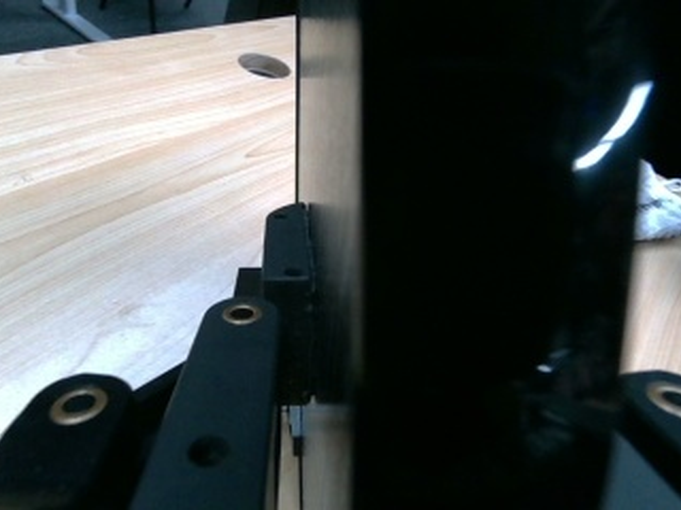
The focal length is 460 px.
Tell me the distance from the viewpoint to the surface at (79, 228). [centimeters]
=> Maybe 22.3 cm.
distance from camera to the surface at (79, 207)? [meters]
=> Somewhere near 0.233 m.
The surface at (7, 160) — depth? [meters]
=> I'd say 0.240 m.
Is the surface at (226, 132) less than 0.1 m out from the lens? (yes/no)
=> No.
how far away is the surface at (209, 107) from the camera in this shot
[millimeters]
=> 341 mm, roughly.
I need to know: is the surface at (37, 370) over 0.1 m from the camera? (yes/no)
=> Yes.
